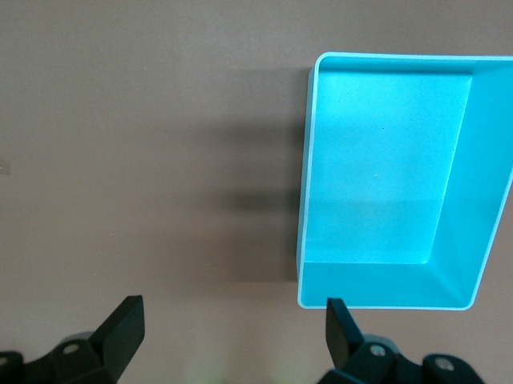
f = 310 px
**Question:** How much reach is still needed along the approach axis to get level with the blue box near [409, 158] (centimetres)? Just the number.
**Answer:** 29.6

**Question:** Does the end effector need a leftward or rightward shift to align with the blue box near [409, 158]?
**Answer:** right

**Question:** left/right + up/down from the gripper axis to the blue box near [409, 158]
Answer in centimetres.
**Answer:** right by 23.4, up by 7.7

